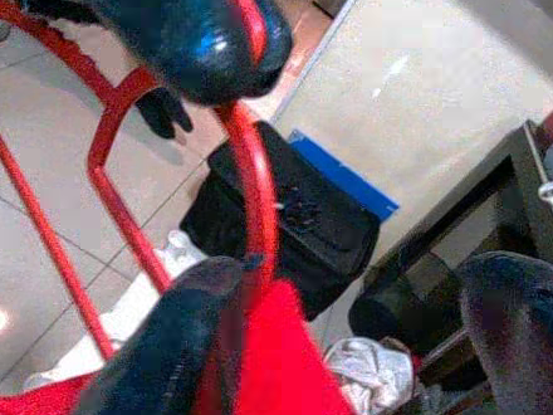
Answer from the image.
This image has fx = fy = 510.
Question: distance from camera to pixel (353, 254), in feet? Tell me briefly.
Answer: 4.1 ft, roughly.

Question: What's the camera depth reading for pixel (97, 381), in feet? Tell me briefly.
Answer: About 0.2 ft from the camera.

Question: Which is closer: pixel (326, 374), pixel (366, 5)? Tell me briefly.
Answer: Pixel (326, 374), it seems.

